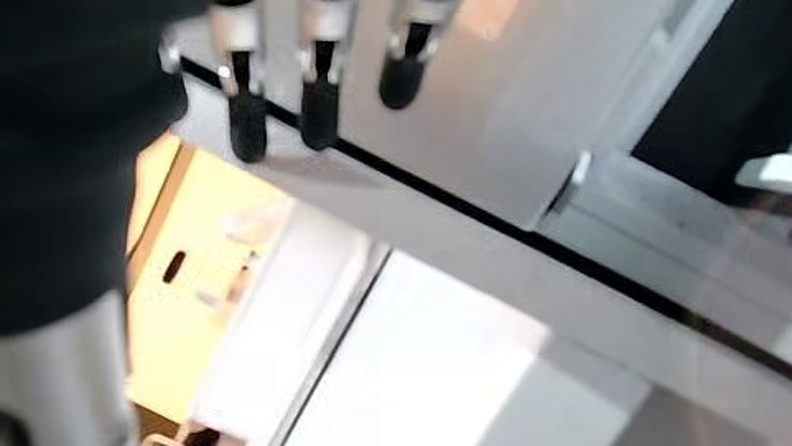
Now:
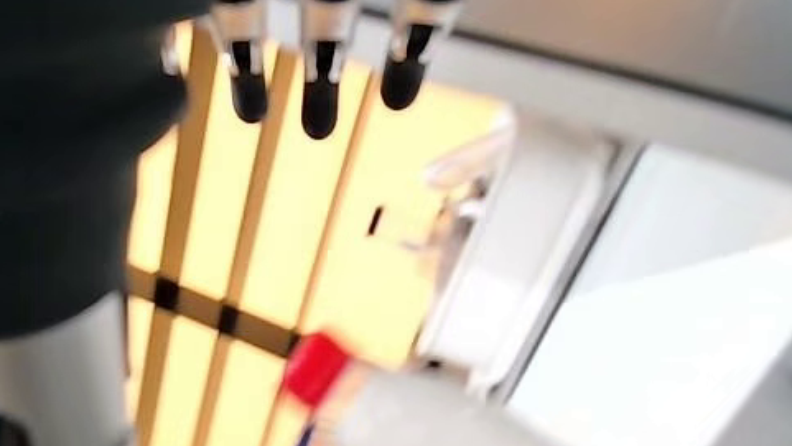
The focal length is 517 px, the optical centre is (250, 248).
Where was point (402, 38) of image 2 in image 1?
on the gripper
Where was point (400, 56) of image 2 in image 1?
on the gripper
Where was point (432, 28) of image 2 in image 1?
on the gripper
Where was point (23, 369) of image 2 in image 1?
on the gripper
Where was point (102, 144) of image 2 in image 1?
on the gripper
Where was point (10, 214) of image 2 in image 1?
on the gripper
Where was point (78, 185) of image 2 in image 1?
on the gripper
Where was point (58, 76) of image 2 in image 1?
on the gripper
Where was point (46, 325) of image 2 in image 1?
on the gripper
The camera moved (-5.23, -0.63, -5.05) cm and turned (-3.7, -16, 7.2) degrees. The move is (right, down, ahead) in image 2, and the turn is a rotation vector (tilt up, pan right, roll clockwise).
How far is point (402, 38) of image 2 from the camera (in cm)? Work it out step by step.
Match in image 1: it moves with the camera, so can't triangulate
Estimated depth ~ 14.1 cm
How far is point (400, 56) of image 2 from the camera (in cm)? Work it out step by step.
Match in image 1: it moves with the camera, so can't triangulate
Estimated depth ~ 14.9 cm
